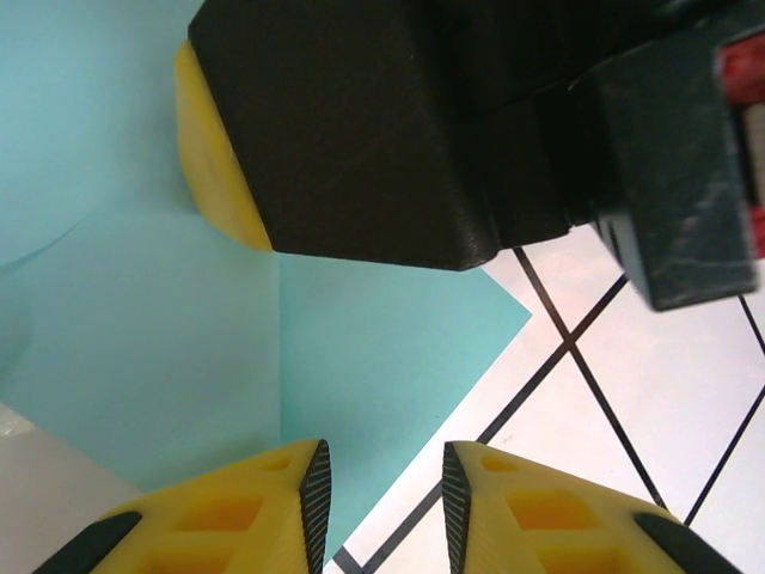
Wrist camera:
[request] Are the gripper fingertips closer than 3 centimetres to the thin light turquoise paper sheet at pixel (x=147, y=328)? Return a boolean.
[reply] false
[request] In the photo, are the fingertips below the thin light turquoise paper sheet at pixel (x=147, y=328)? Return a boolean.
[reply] true
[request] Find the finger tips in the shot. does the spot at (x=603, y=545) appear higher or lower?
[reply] lower
